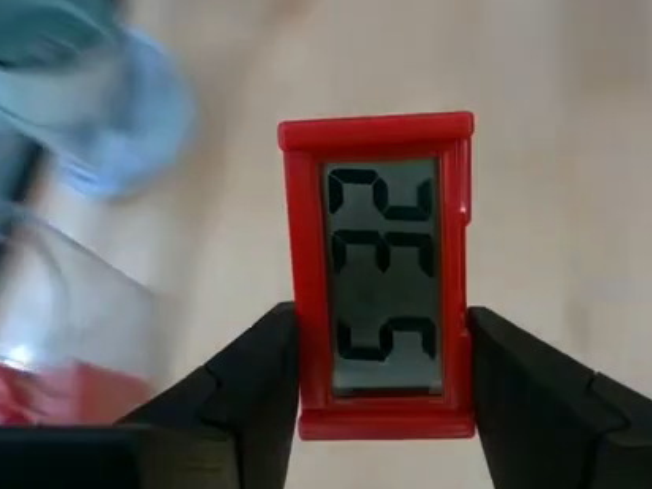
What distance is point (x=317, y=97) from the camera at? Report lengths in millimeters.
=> Point (x=317, y=97) sits about 376 millimeters away.
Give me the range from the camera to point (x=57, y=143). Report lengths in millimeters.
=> It's about 406 millimeters away.
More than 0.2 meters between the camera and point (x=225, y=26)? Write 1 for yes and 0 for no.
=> 1
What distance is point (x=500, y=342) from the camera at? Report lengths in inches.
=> The camera is 3.4 inches from point (x=500, y=342).
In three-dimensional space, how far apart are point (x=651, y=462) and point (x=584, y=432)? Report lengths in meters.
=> It's about 0.011 meters.
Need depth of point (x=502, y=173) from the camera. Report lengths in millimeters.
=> Roughly 283 millimeters.
